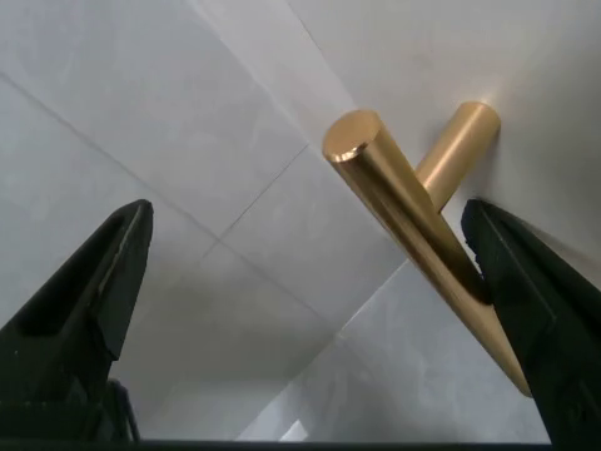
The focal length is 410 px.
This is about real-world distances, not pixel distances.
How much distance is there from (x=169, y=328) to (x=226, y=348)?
5.25 inches

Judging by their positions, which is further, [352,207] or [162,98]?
[352,207]

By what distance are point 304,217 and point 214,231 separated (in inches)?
6.19

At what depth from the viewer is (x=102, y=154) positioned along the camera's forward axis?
53.6 centimetres

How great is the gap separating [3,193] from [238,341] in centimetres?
48.6

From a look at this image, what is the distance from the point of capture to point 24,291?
0.59 m

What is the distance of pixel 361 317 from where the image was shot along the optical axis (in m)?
0.90

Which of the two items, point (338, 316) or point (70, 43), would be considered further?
point (338, 316)

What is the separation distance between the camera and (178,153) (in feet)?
1.89

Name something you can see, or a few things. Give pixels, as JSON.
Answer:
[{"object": "handle", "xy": [406, 206]}]

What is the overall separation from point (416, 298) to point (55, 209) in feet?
2.30

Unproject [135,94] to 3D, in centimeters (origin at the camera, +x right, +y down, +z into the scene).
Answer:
(-21.3, -17.0, 51.7)

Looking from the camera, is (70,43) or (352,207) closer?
(70,43)

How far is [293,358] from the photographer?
0.88m

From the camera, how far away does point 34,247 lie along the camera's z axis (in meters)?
0.56

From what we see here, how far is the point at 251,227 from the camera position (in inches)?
26.87

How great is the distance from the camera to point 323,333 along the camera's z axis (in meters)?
0.86

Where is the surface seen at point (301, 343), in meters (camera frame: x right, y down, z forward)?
(0.001, 0.248, 0.858)
